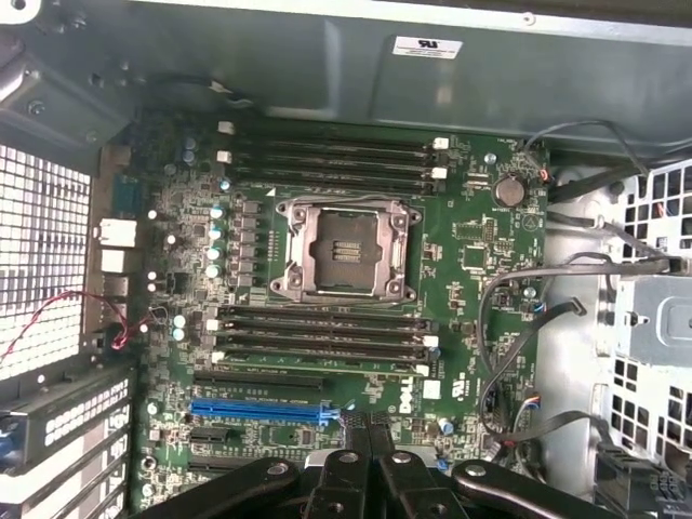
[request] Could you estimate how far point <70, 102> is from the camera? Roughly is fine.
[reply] 21 centimeters
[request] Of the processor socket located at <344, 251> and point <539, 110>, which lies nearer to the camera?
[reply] point <539, 110>
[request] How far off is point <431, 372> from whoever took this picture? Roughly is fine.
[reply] 31 centimeters
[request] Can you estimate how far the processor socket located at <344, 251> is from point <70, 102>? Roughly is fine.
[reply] 18 centimeters
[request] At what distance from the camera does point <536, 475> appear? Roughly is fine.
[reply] 31 centimeters
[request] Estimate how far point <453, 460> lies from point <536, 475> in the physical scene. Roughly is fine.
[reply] 6 centimeters
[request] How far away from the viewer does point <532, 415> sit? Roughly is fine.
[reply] 31 centimeters
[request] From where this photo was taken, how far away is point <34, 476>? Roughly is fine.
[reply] 20 centimeters
